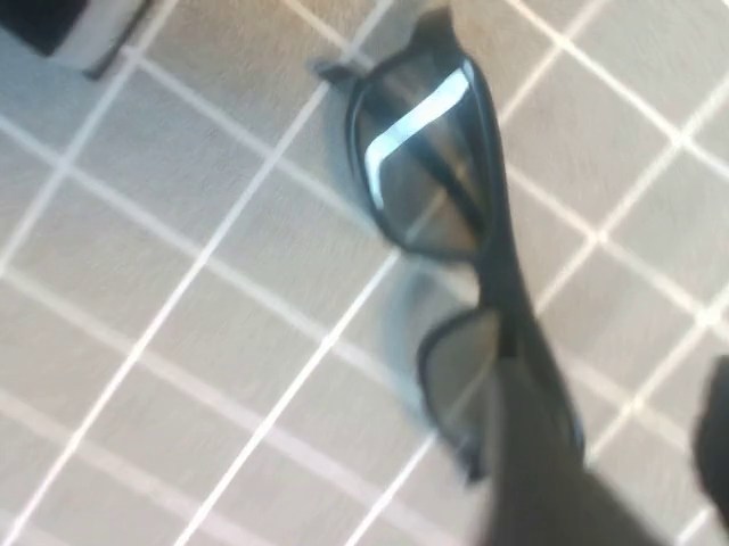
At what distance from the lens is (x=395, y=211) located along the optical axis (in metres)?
0.21

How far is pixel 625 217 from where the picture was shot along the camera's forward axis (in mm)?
216

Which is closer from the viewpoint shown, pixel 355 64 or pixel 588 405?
pixel 355 64

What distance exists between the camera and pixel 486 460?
232 millimetres

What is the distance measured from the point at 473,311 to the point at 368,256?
0.126 ft

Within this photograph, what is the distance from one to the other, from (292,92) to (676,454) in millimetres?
175

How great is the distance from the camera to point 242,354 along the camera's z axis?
22.2cm

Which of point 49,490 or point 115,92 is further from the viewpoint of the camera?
point 49,490

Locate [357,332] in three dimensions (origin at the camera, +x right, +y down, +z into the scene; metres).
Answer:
(0.001, 0.017, 0.222)

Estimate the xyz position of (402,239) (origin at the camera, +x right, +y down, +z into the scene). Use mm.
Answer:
(15, -13, 215)

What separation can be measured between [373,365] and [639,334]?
88mm

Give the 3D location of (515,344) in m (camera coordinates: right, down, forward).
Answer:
(0.052, 0.021, 0.223)

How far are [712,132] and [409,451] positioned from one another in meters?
0.14

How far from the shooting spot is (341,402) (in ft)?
0.74

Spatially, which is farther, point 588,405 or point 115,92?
point 588,405

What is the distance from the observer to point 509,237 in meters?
0.21

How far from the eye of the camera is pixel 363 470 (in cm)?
23.3

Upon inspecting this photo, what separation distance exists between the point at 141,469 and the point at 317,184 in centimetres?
11.1

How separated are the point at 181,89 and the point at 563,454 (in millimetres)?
160

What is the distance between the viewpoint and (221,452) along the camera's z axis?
0.23 meters

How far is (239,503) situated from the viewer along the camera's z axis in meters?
0.23
